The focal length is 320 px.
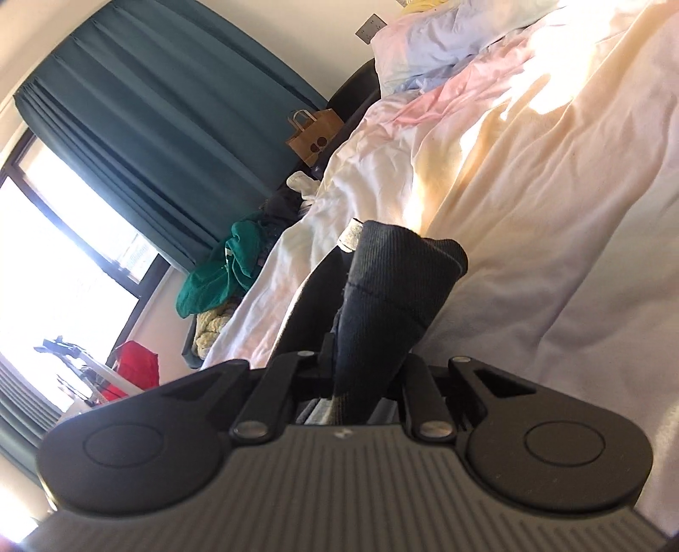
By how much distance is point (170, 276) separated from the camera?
1.498 metres

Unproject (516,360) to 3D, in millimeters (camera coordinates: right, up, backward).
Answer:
(93, -53, -149)

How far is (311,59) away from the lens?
60.81 inches

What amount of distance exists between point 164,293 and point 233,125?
989 millimetres

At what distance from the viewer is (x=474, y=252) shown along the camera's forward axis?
0.754 ft

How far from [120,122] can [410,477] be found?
6.190 ft

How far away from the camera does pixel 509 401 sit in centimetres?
6.1

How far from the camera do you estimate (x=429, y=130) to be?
0.441m

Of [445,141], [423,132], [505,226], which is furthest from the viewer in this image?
[423,132]

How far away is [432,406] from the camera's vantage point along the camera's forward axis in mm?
65

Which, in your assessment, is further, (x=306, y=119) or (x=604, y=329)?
(x=306, y=119)

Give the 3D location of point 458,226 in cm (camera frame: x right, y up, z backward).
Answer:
(9.8, 3.2, -26.1)

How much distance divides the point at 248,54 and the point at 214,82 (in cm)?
29.8

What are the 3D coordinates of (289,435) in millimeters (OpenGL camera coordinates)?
(-11, -34, -56)

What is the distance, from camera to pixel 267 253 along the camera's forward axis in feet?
3.988

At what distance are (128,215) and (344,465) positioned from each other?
1.651 m

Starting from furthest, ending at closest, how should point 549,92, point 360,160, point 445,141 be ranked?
1. point 360,160
2. point 445,141
3. point 549,92

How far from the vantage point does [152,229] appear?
1348 mm

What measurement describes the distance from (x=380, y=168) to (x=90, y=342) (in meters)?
1.932

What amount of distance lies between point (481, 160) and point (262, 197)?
1470mm

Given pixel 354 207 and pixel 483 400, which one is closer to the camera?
pixel 483 400

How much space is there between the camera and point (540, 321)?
0.153m

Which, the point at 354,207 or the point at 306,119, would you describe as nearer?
the point at 354,207
